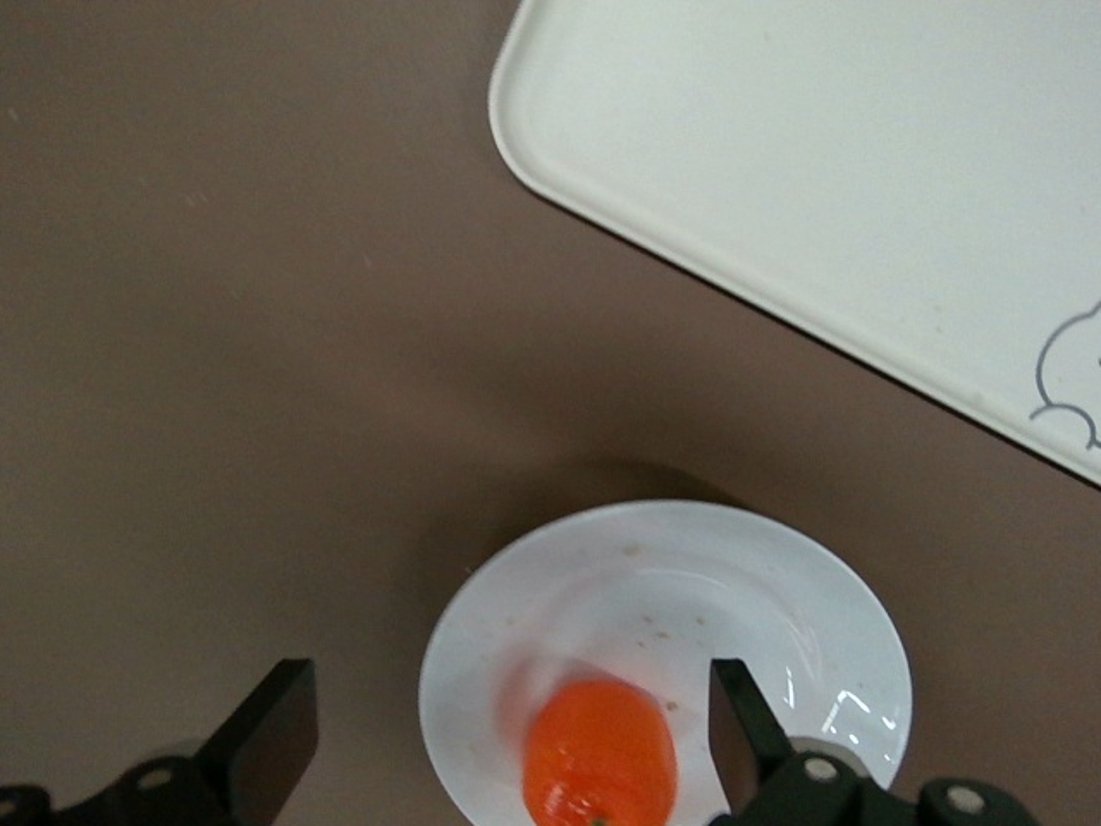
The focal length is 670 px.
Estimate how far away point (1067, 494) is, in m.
0.296
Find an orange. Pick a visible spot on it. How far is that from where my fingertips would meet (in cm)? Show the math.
Where the fingertips would meet: pixel (514, 672), depth ~ 16.4 cm
Orange: pixel (601, 751), depth ~ 29.4 cm
Ahead = object depth - fingertip depth = 29.4 - 16.4 = 13.0 cm
Right of the fingertips ~ 3.0 cm
Down from the fingertips ~ 8.4 cm
Distance = sqrt(ahead**2 + right**2 + down**2) = sqrt(13.0**2 + 3.0**2 + 8.4**2) = 15.8 cm
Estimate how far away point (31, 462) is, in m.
0.322
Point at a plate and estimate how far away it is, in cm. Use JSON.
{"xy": [688, 570], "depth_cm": 30.5}
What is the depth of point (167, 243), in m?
0.286
